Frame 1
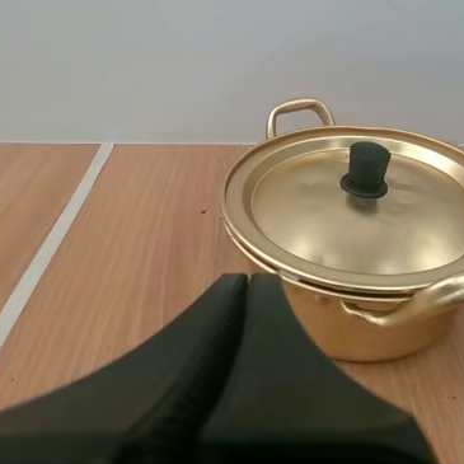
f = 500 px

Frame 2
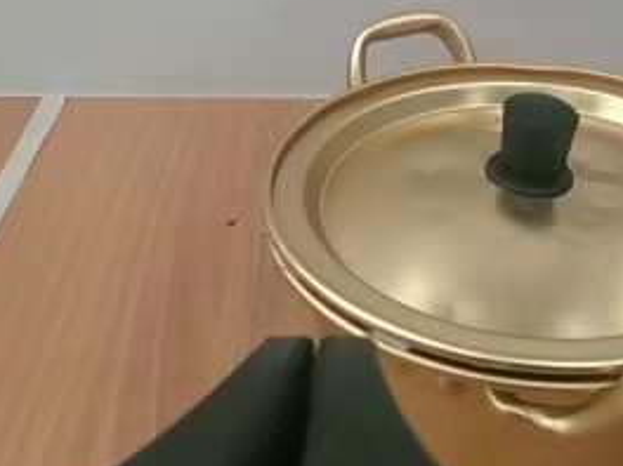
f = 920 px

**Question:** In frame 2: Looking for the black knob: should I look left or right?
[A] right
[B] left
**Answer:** [A]

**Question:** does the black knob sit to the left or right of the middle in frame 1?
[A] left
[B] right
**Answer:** [B]

